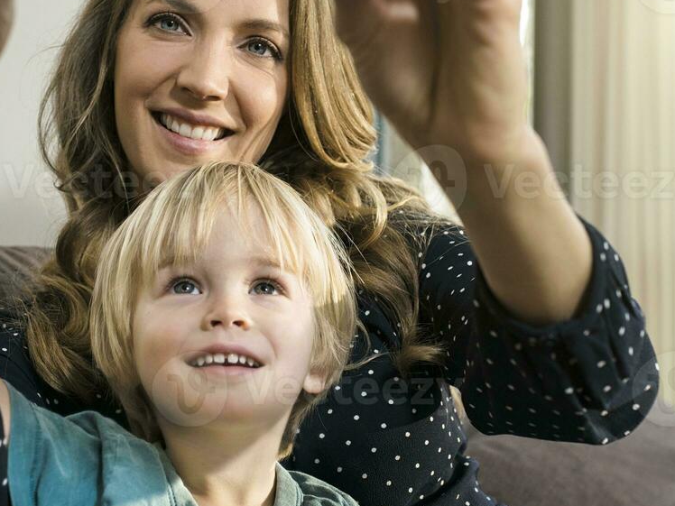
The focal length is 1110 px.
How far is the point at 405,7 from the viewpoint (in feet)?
2.19

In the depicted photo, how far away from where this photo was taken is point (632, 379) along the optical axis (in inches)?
33.2

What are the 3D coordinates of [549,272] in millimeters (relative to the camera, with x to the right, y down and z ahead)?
(143, 13, 771)

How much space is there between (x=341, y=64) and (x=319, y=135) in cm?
9

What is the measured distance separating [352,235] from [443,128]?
0.47 meters

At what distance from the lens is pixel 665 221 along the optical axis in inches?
127

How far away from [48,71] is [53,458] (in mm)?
1041

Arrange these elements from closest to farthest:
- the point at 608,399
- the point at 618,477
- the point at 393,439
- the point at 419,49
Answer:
the point at 419,49 < the point at 608,399 < the point at 393,439 < the point at 618,477

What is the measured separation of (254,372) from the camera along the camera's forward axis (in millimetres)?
854

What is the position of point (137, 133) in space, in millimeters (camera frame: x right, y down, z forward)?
(-221, -132, 1215)

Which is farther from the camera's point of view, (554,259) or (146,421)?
(146,421)

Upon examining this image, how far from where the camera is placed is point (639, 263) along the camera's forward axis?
3255mm

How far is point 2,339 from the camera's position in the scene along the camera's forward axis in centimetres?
105

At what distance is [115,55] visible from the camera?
50.9 inches

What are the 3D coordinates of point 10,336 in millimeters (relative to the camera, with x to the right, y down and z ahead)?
(-315, 81, 1058)

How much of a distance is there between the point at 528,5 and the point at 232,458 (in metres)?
2.87

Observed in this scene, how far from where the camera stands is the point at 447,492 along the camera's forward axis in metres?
1.09

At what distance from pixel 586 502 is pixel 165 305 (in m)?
0.91

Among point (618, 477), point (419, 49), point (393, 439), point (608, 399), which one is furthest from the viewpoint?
point (618, 477)

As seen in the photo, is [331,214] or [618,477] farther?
[618,477]

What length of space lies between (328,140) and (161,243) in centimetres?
40

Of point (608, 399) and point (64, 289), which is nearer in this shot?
point (608, 399)

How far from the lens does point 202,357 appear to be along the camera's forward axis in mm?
846
